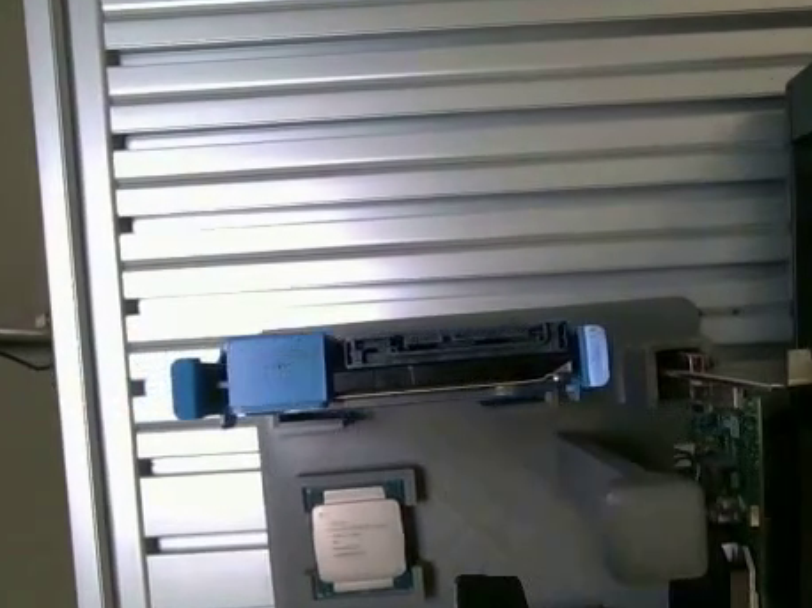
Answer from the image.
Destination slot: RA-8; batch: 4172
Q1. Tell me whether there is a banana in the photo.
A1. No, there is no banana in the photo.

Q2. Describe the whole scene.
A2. A dark grey fixture rests on a ribbed silver metal surface. It holds a square silvery chip and a long dark part with blue ends, and a green circuit board is partly visible at the right. A black object pokes in at the bottom edge.

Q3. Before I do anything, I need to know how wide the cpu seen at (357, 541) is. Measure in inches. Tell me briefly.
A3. About 1.7 inches.

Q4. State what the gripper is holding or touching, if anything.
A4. Nothing that can be seen

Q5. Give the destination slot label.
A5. RA-8

